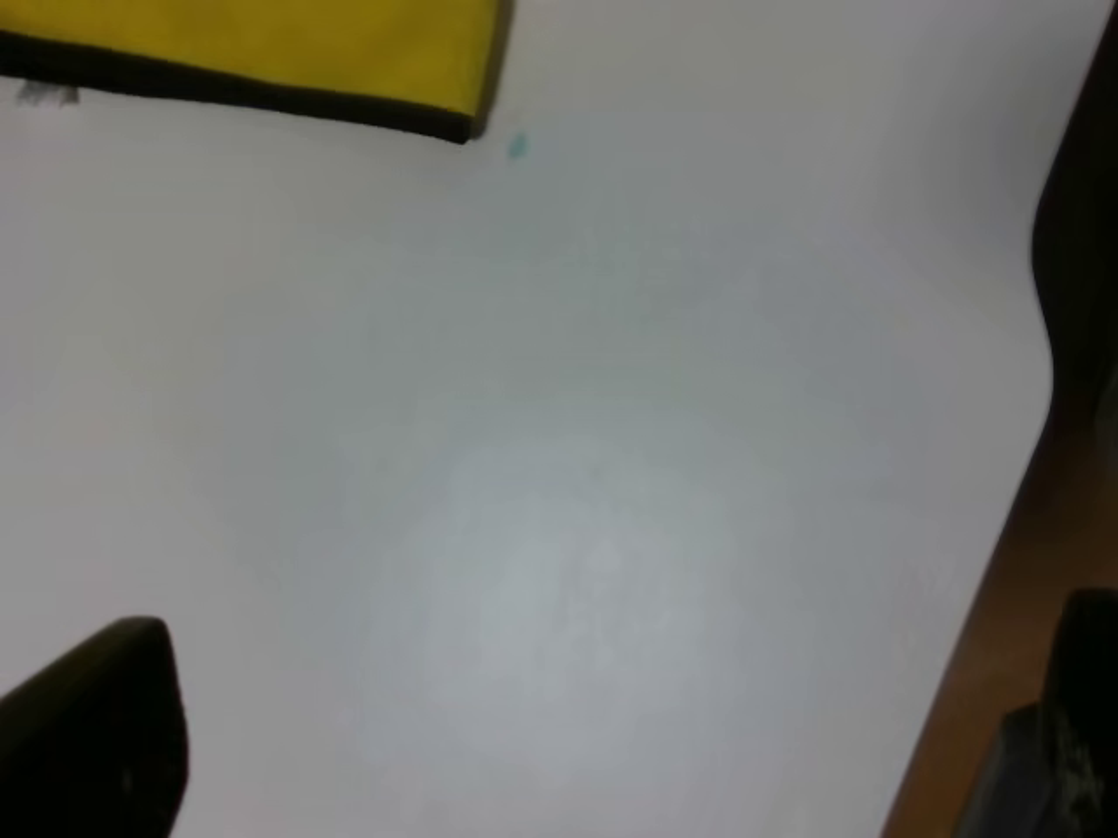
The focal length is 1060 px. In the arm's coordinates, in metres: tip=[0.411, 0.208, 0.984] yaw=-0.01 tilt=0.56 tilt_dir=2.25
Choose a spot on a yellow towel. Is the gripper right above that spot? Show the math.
Yellow towel: pixel (371, 70)
Spot straight below the gripper: (844, 527)
Error right in the picture ≈ -0.163 m
Error up in the picture ≈ 0.161 m
Picture right, in the arm's axes = (cos(yaw), sin(yaw)) = (cos(-0.01), sin(-0.01)) = (1.000, -0.010)
Picture up, in the arm's axes = (-sin(yaw), cos(yaw)) = (0.010, 1.000)
Move = error right × picture right + error up × picture up = -0.163 × (1.000, -0.010) + 0.161 × (0.010, 1.000) = (-0.161, 0.163) m
Goal = tip + move = (0.411, 0.208) + (-0.161, 0.163) = (0.250, 0.371) m
Length of the move = √((-0.161)² + 0.163²) = 0.229 m
Lined up (within 0.02 m)? 0.229 ≥ 0.02, so no
